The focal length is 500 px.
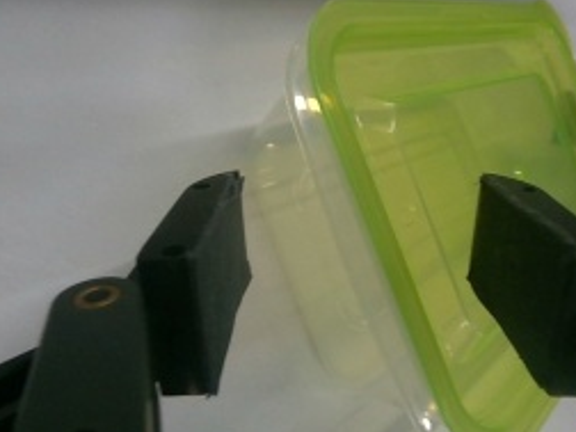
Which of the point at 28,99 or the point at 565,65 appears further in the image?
the point at 565,65

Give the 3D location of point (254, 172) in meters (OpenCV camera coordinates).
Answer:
(-0.009, -0.013, 0.147)

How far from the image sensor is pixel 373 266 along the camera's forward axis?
0.096m

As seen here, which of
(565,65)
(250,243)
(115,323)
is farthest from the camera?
(565,65)

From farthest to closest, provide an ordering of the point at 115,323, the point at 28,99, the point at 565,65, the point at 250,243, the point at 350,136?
the point at 565,65, the point at 250,243, the point at 28,99, the point at 350,136, the point at 115,323

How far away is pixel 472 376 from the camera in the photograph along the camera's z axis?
0.377ft

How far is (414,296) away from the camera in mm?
99

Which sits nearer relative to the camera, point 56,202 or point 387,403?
point 56,202

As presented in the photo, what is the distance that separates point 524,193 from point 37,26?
0.378 ft

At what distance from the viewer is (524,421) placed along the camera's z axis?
112 mm

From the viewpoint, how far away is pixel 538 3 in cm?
18.0

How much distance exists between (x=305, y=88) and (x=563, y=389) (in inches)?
2.78

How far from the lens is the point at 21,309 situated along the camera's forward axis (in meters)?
0.104

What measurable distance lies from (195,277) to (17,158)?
6.1 centimetres

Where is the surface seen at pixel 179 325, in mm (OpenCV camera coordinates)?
(-16, 17, 76)

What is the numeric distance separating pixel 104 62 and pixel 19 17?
0.020 meters

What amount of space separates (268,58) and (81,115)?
6.5 centimetres

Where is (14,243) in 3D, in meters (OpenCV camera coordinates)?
(-0.056, 0.006, 0.106)

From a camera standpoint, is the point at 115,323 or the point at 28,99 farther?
the point at 28,99

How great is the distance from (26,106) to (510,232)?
0.349 feet

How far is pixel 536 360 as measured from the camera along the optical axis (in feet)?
0.271

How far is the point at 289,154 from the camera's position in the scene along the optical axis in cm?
15.5

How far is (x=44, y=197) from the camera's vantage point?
112mm
